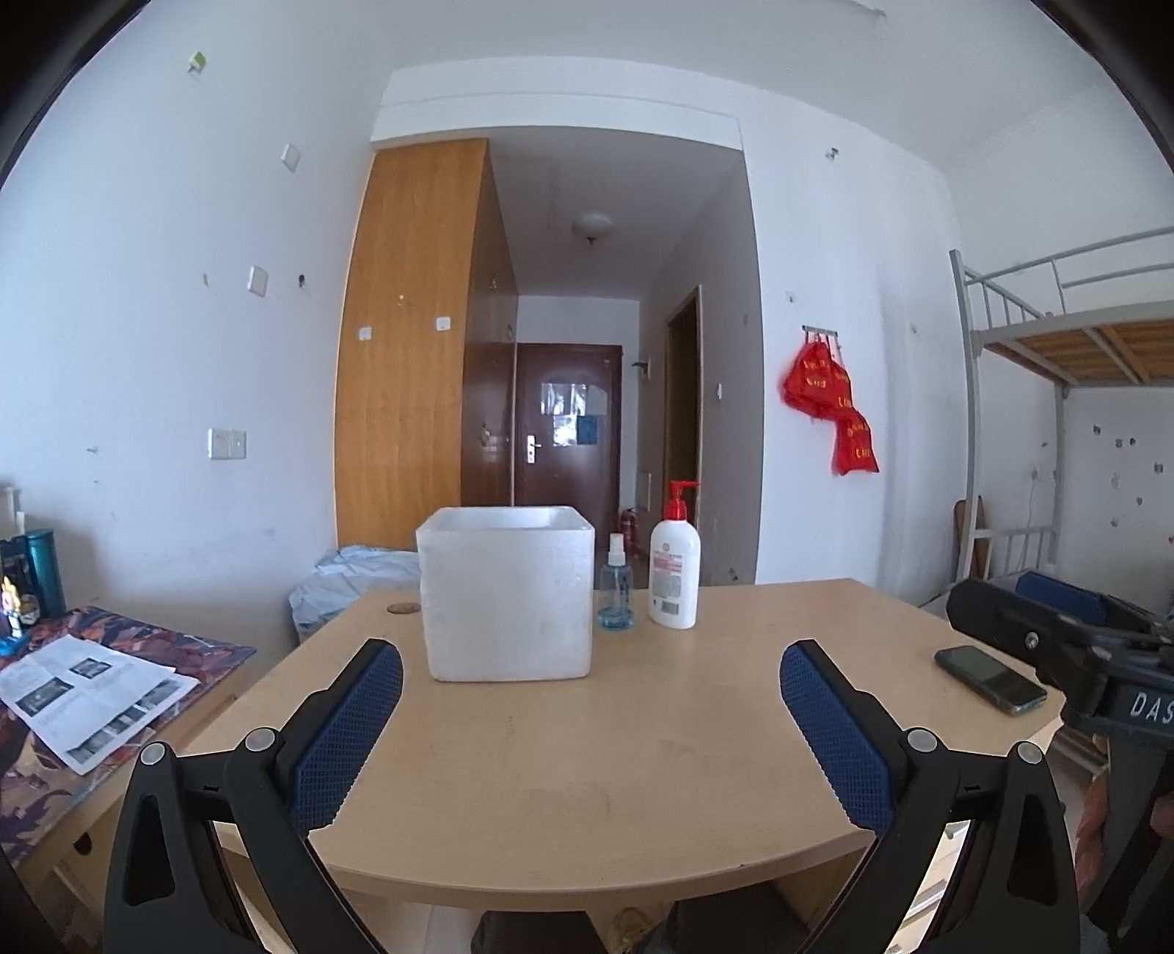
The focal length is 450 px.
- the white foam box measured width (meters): 0.169
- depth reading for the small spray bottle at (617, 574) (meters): 0.587
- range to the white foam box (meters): 0.428
